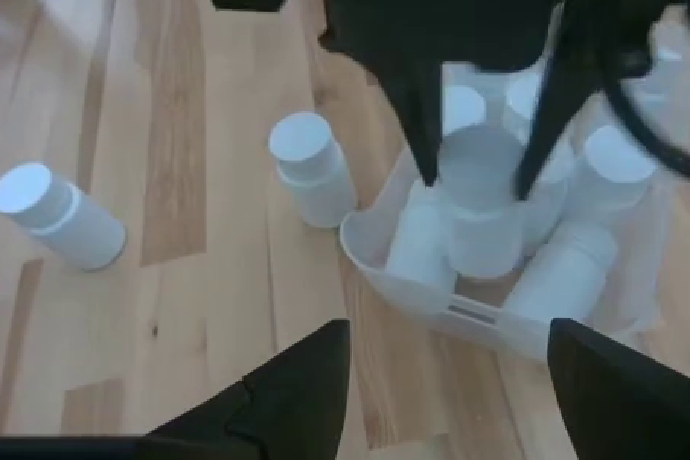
**Question:** Sideways, where's the white cap located at (31, 197) compared to the fingertips (millimetres)? Answer in a sentence.
**Answer:** Measured sideways from the fingers, the position of the white cap located at (31, 197) is 223 millimetres left.

**Question:** Estimate depth: the white cap located at (31, 197). Answer in millimetres. Answer in a sentence.
**Answer:** The white cap located at (31, 197) appears at a camera distance of 278 millimetres.

